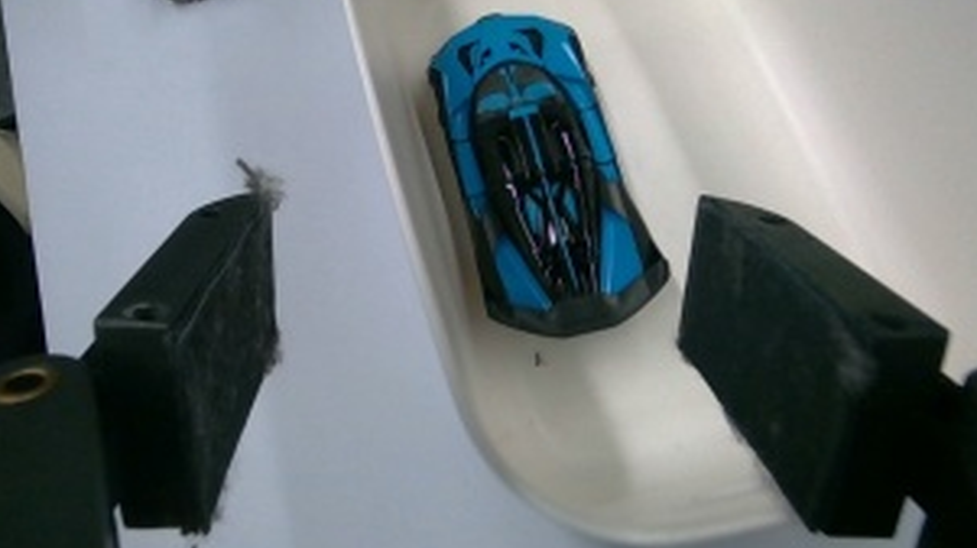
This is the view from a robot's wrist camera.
Suppose a toy car drives from the tub at (858, 43) straight to the photo's right side. Does it have to cross the middle of the photo?

no

Should the camera pan left to bring the tub at (858, 43) to the centre of the shot?

no

